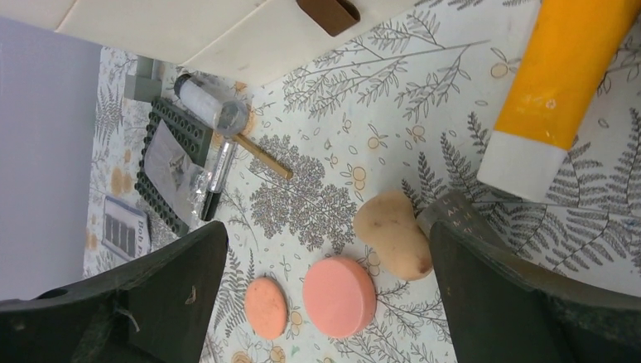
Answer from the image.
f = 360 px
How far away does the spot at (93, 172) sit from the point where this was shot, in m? approx. 0.617 metres
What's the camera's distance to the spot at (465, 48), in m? approx. 0.206 metres
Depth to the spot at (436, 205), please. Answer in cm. approx. 18.6 centimetres
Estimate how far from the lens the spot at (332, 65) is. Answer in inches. approx. 10.7 inches
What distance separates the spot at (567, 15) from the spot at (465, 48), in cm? approx. 5.4 centimetres
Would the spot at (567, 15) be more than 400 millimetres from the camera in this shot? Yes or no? no
